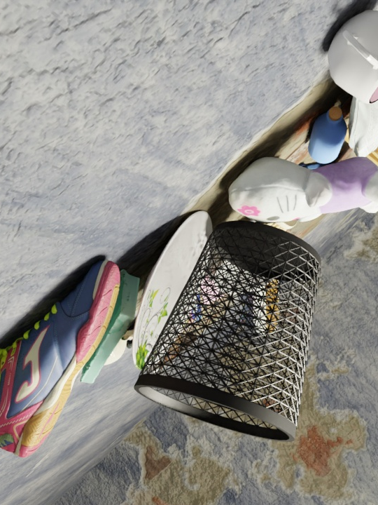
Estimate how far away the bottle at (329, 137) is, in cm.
91.1
